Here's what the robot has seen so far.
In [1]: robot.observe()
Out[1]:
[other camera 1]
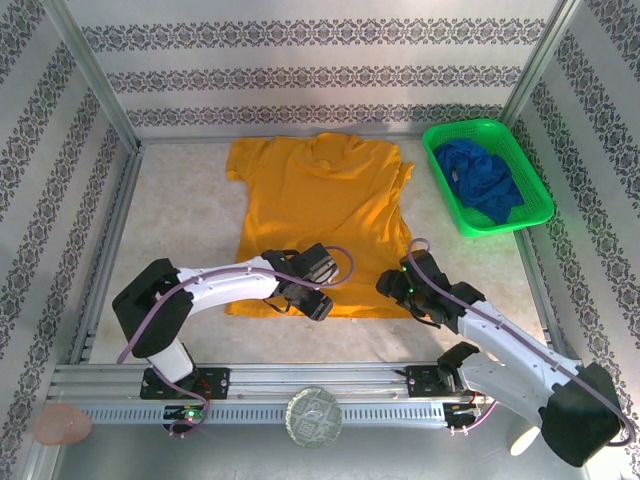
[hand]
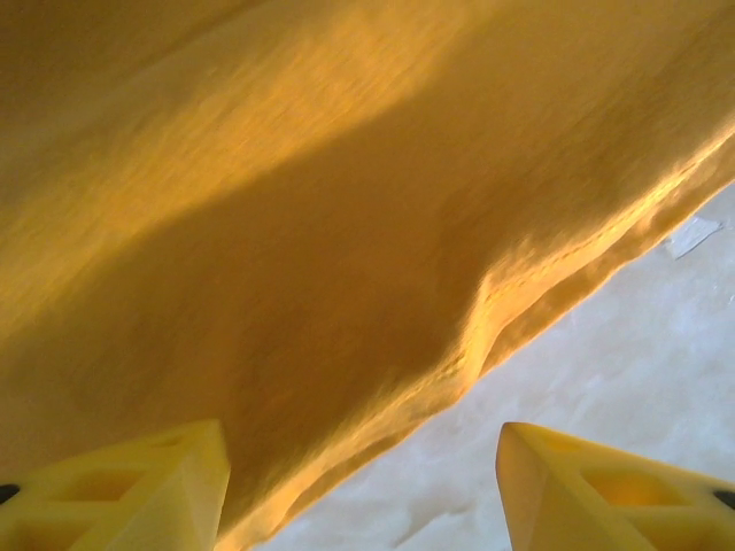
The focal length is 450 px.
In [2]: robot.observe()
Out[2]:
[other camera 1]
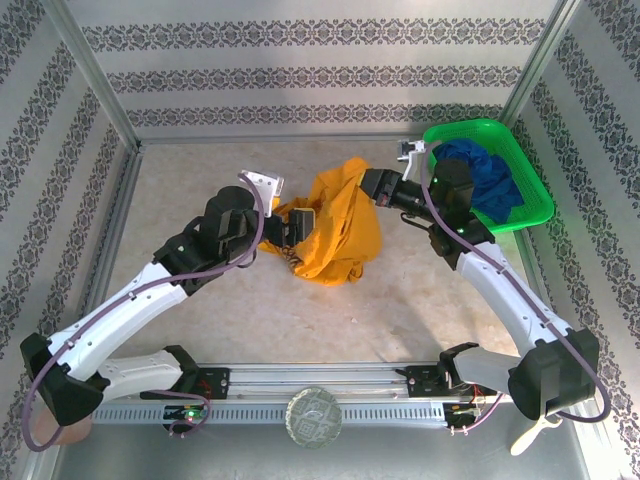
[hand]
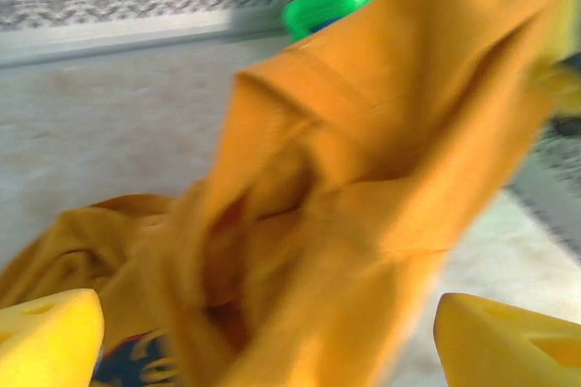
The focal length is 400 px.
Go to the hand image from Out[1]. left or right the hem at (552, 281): right
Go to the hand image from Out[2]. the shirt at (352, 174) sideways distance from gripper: right 1.3 in
